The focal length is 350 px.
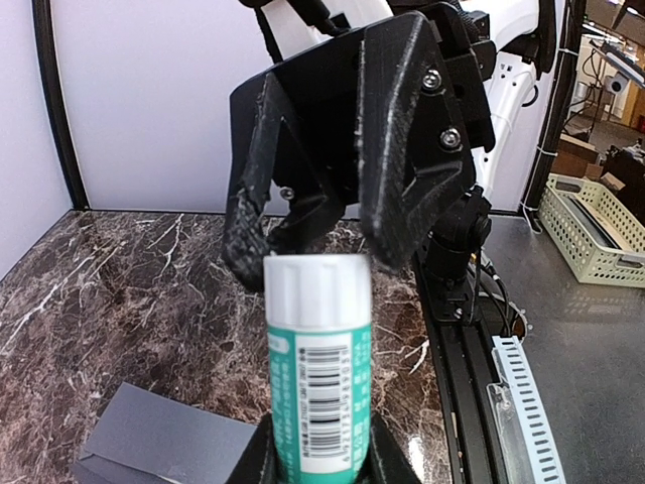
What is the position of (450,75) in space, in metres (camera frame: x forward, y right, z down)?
(0.119, 0.054, -0.067)

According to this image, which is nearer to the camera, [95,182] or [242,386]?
[242,386]

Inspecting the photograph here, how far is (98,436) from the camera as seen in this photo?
268 mm

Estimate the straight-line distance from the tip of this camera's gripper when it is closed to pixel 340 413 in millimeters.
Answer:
34

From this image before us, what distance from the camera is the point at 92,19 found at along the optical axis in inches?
18.95

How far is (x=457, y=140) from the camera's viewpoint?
10.6 centimetres

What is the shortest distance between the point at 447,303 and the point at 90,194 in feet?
2.645

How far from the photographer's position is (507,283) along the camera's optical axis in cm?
47.7

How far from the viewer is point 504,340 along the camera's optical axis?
1.279 feet

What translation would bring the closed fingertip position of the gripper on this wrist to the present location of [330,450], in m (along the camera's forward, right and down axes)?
(-0.028, 0.001, -0.010)

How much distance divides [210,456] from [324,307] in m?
0.296

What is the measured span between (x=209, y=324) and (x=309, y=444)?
0.376 m

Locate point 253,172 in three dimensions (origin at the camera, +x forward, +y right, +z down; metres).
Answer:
(0.093, -0.017, -0.019)

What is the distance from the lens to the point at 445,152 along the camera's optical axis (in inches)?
4.25

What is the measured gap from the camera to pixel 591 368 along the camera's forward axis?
334 millimetres

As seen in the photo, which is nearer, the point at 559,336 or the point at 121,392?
the point at 121,392

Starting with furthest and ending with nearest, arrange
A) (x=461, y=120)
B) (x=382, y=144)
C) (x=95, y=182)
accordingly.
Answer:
(x=95, y=182) → (x=461, y=120) → (x=382, y=144)

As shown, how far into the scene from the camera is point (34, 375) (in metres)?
0.312

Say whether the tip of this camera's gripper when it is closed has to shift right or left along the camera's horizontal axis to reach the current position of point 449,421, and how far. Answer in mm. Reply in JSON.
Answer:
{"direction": "right", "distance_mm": 137}

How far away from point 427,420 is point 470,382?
74 mm

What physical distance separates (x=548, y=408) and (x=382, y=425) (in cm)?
36.5

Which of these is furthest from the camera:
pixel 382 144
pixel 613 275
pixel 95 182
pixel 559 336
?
pixel 95 182

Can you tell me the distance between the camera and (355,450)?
66 mm

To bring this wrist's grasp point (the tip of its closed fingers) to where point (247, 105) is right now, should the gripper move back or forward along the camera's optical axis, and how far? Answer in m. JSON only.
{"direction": "forward", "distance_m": 0.018}

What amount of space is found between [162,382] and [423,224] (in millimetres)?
356

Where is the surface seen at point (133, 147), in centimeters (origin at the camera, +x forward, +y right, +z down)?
(64.4, -38.1, -20.1)

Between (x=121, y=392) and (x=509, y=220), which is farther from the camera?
(x=509, y=220)
